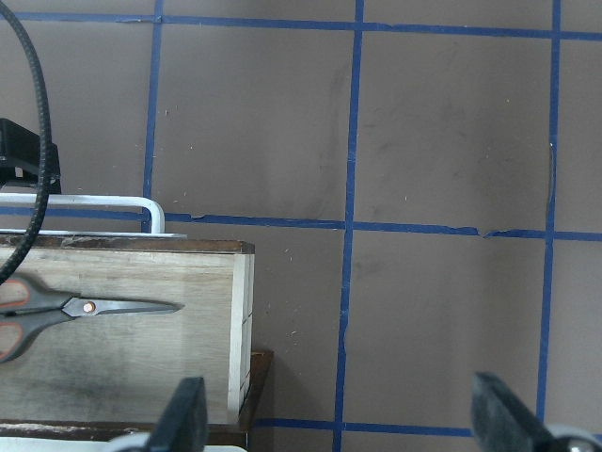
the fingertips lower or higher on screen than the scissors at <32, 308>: Lower
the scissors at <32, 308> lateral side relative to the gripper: Left
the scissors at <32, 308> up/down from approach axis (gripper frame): 2.6 cm down
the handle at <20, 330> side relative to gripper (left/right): Left
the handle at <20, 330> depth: 34.8 cm
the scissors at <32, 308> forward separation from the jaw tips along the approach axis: 18.2 cm
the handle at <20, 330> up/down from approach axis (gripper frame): 4.4 cm down
